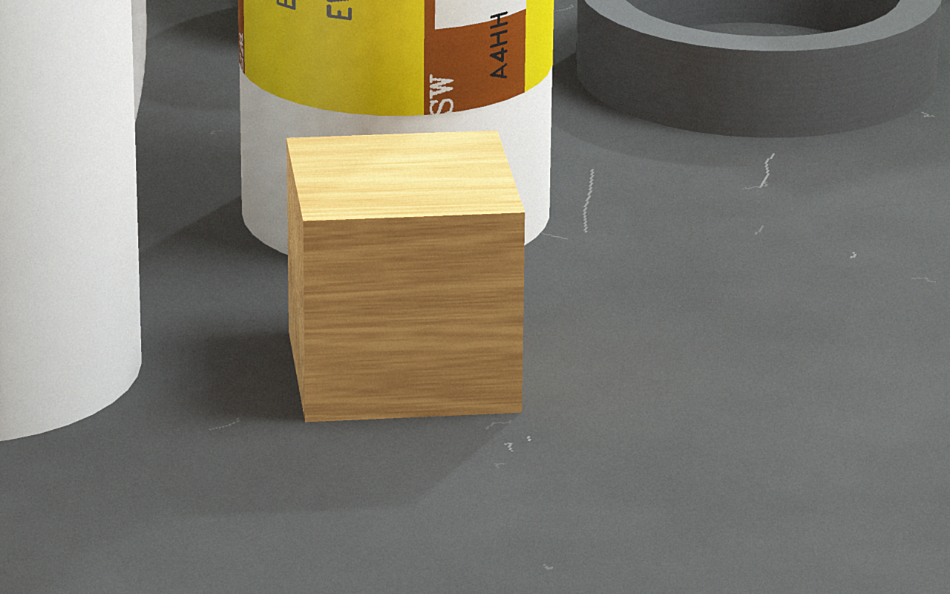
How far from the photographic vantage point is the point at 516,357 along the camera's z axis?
2.782 ft

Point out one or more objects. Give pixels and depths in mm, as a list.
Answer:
- block (404, 275): 837 mm

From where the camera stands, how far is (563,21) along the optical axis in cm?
108.3

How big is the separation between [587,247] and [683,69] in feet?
0.276

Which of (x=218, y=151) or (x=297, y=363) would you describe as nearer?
(x=297, y=363)

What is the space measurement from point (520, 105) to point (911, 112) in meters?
0.145

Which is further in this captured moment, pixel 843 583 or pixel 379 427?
pixel 379 427

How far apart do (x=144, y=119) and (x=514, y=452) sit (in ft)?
0.707

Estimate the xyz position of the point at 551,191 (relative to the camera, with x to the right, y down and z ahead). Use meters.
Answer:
(0.019, -0.026, 0.970)

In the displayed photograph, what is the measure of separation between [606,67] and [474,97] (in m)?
0.117

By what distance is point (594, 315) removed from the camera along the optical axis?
2.956 feet

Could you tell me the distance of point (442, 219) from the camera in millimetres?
832

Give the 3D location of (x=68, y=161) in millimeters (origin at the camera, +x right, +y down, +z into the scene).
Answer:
(-86, -29, 823)

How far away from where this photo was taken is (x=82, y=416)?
0.849 meters

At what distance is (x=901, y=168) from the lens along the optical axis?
98.5cm

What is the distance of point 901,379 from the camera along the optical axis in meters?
0.871

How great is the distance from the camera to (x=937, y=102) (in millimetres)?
1028

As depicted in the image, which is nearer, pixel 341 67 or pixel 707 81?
pixel 341 67
